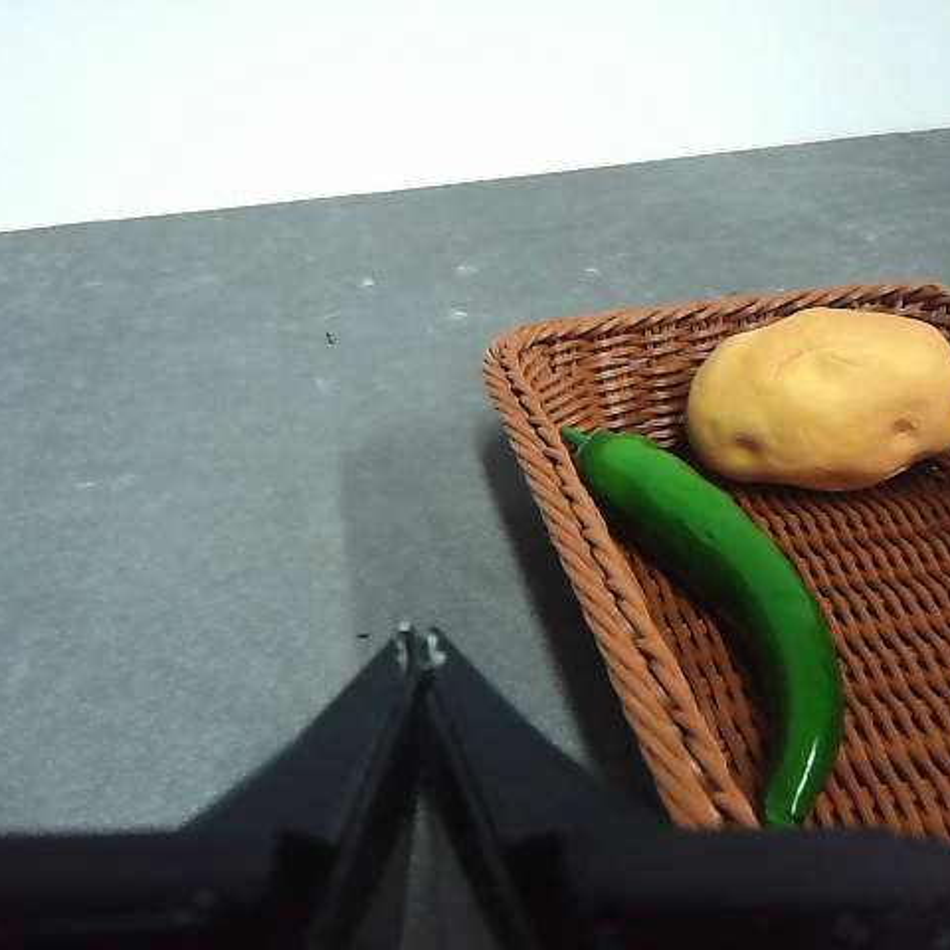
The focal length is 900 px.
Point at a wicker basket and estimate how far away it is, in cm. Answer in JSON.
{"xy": [921, 563], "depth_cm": 29.9}
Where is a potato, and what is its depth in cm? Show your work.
Position in the image: (824, 396)
Endpoints: (828, 309), (828, 489)
Size in pixels = 489 - 309 = 180 px
True size ~ 6.4 cm
Distance from the camera = focal length * true size / size in pixels = 900 * 6.4 / 180 = 32.0 cm
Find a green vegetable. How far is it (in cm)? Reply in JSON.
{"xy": [695, 533], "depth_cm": 27.6}
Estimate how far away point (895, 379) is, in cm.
29.9
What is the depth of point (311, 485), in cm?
38.8
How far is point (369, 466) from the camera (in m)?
0.399
